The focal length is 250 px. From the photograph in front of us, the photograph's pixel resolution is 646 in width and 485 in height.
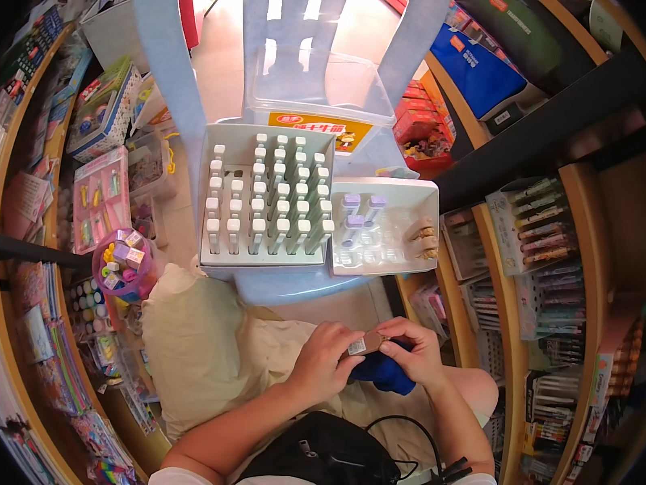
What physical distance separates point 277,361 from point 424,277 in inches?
20.14

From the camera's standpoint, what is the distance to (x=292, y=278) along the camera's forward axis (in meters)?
0.345

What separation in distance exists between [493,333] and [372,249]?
474mm

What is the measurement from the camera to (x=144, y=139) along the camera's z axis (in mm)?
654

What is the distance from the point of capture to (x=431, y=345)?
0.945ft

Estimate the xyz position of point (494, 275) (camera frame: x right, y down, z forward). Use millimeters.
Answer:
(322, 62, 385)

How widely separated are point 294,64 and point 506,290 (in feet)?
1.891

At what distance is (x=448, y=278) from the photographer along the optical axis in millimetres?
551

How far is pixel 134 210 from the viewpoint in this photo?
0.624 meters

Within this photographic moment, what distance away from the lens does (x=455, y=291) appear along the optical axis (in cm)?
54.9

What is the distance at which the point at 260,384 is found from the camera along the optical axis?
0.340 m

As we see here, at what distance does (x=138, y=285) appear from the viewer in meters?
0.441

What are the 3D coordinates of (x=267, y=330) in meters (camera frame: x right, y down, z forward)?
(-0.155, 0.248, 0.657)

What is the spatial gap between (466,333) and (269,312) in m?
0.565

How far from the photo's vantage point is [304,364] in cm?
27.8

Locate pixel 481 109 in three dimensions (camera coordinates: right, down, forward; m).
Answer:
(0.276, -0.233, 0.324)
